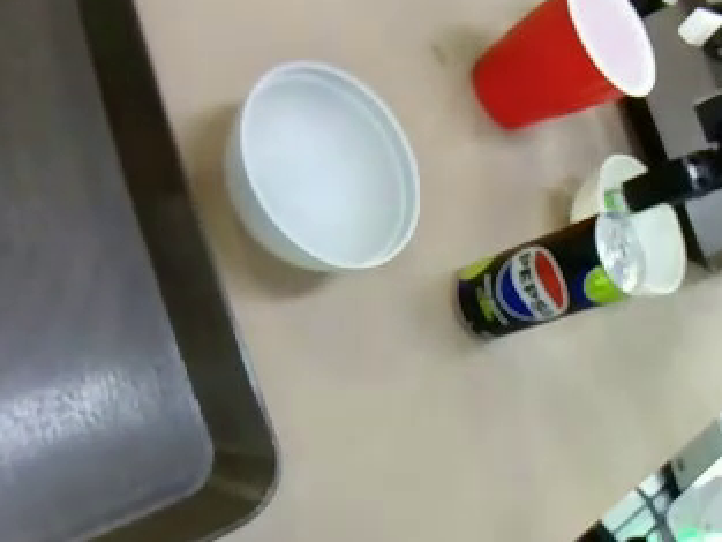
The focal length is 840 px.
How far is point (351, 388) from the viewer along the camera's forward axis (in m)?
0.45

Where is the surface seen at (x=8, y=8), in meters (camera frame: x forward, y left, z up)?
(0.377, 0.175, 0.132)

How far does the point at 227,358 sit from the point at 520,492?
0.23 meters

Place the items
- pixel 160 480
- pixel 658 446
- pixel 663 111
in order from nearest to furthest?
1. pixel 160 480
2. pixel 658 446
3. pixel 663 111

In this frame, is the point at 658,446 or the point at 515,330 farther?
the point at 658,446

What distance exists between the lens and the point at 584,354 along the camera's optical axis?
1.976 feet

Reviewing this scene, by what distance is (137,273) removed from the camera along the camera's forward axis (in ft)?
1.27

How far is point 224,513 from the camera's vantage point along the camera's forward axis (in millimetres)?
360

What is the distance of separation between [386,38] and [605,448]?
1.095ft

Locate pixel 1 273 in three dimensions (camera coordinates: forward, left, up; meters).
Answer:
(0.342, 0.157, 0.002)

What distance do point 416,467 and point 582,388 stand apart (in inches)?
7.11

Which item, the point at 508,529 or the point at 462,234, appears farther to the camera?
the point at 462,234

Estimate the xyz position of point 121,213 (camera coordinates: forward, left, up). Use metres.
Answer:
(0.390, 0.115, 0.029)

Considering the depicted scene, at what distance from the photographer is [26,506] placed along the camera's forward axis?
0.32m

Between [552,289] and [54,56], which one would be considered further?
[552,289]

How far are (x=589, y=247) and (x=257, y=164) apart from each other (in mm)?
187

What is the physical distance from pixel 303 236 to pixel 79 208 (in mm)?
131

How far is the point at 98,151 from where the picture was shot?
0.39 metres

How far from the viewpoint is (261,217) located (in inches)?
15.51

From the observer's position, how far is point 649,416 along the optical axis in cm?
63.8

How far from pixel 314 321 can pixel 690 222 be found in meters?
0.46

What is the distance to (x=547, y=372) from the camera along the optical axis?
56.6 centimetres

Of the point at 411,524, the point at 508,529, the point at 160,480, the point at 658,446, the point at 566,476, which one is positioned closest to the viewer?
the point at 160,480
